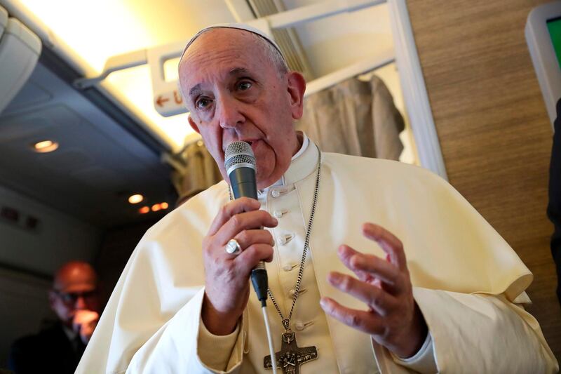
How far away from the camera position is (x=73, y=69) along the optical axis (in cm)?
297

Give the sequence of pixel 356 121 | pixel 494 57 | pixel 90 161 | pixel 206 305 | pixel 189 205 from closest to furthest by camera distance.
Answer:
pixel 206 305 < pixel 189 205 < pixel 494 57 < pixel 356 121 < pixel 90 161

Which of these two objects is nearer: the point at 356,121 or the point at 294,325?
the point at 294,325

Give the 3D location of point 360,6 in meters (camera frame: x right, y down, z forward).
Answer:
(0.40, -0.90, 2.66)

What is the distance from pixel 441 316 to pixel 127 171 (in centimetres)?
336

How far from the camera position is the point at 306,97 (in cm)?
324

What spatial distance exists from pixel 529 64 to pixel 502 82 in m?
0.11

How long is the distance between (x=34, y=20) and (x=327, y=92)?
1.61 m

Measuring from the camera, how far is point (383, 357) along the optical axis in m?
1.05

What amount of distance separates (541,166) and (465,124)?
0.31 m

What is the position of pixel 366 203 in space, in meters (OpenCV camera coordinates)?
(0.24, 0.05, 1.50)

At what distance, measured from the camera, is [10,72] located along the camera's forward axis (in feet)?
8.13

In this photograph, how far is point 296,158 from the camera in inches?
62.8

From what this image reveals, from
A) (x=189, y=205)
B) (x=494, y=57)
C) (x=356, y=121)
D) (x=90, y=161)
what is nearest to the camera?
(x=189, y=205)

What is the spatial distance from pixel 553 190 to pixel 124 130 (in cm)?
280

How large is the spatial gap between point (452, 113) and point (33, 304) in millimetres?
2710

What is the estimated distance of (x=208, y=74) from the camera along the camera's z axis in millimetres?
1440

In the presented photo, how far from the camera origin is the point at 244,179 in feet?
3.53

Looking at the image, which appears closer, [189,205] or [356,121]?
[189,205]

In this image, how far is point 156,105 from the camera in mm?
2781

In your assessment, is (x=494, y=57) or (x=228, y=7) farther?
(x=228, y=7)

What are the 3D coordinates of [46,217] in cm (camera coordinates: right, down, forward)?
(-163, 21, 371)

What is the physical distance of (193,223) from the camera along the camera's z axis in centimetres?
160
